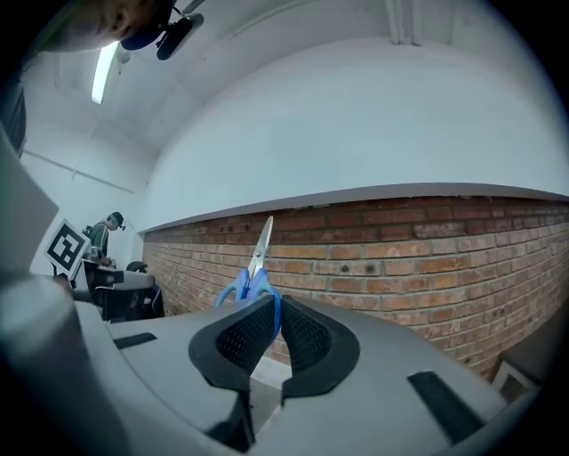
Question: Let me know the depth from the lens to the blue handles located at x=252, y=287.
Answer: 121 mm.

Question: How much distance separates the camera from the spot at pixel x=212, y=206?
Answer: 607 mm.

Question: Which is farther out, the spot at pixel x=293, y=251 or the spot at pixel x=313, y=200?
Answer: The spot at pixel x=293, y=251.

